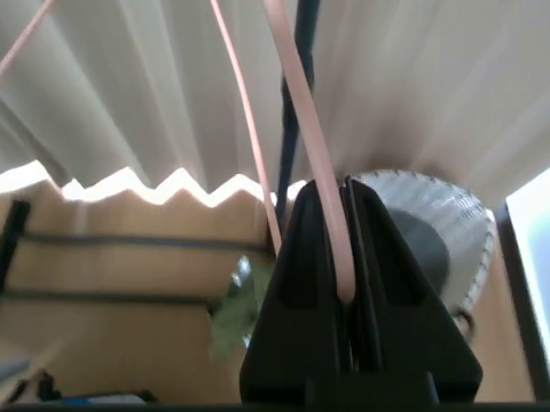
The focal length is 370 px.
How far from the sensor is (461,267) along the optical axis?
0.727m

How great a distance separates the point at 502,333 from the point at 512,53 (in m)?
0.729

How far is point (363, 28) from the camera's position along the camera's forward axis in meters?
0.693

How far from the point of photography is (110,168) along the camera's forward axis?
3.560ft

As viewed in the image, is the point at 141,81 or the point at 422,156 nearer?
the point at 141,81

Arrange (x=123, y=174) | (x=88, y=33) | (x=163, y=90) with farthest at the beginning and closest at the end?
(x=123, y=174) → (x=163, y=90) → (x=88, y=33)

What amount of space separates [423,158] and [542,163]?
0.977 feet

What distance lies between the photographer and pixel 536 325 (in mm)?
932

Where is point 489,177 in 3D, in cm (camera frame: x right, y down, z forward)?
(63.0, -8.2, 104.6)

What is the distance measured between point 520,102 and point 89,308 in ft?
3.706

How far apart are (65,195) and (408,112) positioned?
3.079ft

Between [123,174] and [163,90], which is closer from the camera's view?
[163,90]

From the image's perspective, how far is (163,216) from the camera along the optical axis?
107.7 cm

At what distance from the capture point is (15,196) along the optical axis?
108.3 centimetres

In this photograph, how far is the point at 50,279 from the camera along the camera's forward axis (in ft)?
3.296

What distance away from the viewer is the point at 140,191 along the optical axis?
110.2cm

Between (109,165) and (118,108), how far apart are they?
1.006 feet

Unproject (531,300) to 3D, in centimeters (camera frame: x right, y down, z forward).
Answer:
(69.8, 25.8, 95.7)

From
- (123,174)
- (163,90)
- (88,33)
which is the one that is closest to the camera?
(88,33)

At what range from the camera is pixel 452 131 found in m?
0.897

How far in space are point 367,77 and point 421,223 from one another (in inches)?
13.94

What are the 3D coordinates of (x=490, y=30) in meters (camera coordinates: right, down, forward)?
(0.387, -0.316, 0.638)

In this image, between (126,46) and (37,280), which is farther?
(37,280)
